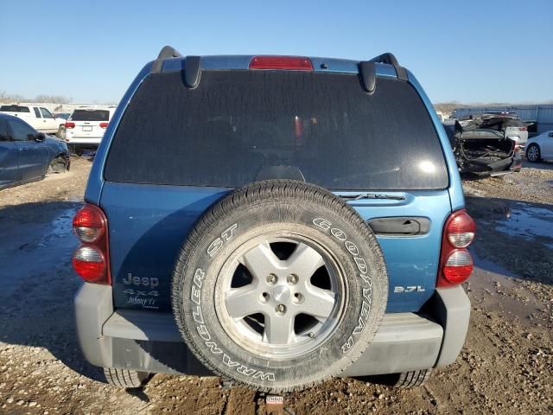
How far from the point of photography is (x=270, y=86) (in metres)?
2.24

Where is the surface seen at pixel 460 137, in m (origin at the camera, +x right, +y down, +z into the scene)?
(5.51, -2.11, 11.62)

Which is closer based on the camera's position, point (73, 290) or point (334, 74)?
point (334, 74)

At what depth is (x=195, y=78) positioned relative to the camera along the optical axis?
2.22m

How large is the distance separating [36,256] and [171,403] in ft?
11.6

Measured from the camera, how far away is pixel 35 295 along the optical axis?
3924mm

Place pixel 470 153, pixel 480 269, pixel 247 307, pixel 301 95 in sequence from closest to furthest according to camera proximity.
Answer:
pixel 247 307 < pixel 301 95 < pixel 480 269 < pixel 470 153

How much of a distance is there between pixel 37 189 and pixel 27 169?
0.65 meters

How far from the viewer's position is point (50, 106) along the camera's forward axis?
1908 inches

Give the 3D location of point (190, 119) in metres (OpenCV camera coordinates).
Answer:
(-0.48, -0.49, 2.17)

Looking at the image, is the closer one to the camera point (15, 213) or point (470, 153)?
point (15, 213)

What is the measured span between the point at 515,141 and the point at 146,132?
487 inches

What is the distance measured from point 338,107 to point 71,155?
1609cm

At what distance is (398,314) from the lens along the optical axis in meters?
2.20

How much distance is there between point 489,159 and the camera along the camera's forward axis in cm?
1150

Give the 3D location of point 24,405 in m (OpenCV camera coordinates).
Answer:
(-1.59, 1.26, 2.45)

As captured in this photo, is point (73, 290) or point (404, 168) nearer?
point (404, 168)

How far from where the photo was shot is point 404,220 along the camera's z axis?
2.03m

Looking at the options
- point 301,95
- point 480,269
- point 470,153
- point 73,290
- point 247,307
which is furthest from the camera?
point 470,153

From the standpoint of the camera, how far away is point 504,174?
1140 cm

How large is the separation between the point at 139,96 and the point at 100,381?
1.96 metres

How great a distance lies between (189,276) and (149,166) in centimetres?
68

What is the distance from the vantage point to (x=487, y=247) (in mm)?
5684
